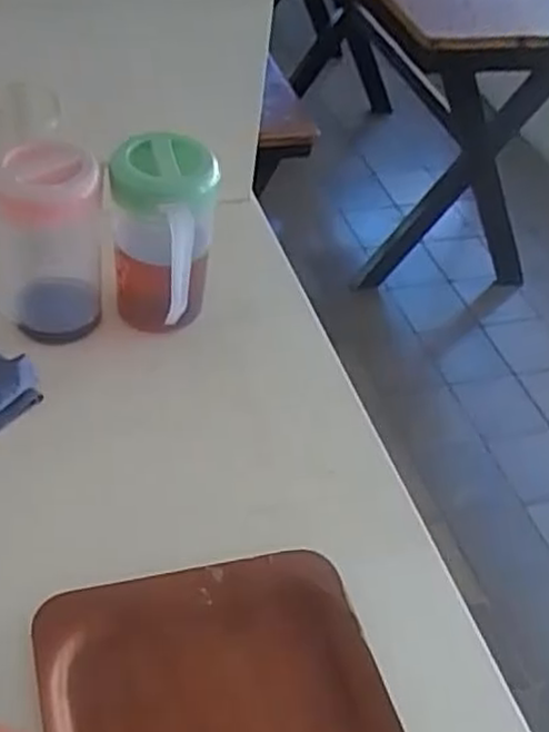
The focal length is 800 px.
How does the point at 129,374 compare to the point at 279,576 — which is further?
the point at 129,374

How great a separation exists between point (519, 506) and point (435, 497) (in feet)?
0.685

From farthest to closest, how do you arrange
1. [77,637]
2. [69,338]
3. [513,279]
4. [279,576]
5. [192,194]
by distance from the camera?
[513,279] → [69,338] → [192,194] → [279,576] → [77,637]

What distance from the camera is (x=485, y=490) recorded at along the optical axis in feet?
6.795

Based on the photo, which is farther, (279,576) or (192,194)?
(192,194)

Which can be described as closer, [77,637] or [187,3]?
[77,637]

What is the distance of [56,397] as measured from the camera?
0.974 meters

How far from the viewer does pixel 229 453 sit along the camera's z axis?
0.952 meters

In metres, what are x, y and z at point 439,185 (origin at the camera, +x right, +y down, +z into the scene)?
(0.552, -0.603, 2.802)

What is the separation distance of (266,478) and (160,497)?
5.16 inches

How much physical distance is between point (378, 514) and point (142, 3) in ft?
2.300

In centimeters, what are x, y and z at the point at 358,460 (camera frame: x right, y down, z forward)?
(9.8, 11.2, 94.2)

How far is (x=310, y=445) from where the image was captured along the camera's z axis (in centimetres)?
95.4

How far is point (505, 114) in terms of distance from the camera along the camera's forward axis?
250.9 centimetres

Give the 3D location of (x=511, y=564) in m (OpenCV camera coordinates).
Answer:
(0.561, 0.474, 1.903)

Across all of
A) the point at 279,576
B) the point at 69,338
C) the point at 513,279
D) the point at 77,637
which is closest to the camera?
the point at 77,637

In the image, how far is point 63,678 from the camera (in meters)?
0.705

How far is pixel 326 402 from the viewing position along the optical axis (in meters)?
0.981

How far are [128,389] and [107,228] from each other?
0.652 ft

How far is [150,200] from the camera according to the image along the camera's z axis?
0.932 meters

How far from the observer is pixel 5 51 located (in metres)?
1.006

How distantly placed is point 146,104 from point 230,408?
0.477 meters

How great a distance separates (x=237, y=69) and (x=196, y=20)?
91mm
